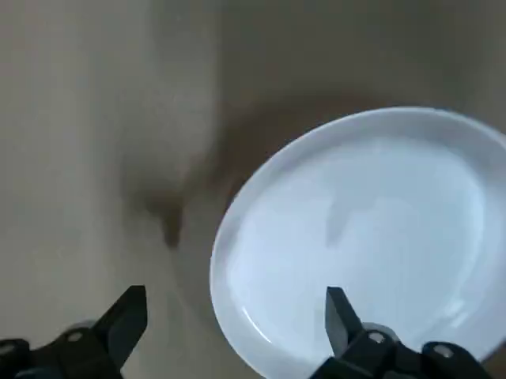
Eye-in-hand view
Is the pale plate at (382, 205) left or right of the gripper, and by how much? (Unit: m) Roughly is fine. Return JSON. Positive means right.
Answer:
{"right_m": 0.08}
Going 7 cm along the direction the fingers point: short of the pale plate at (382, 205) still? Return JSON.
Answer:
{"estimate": false}
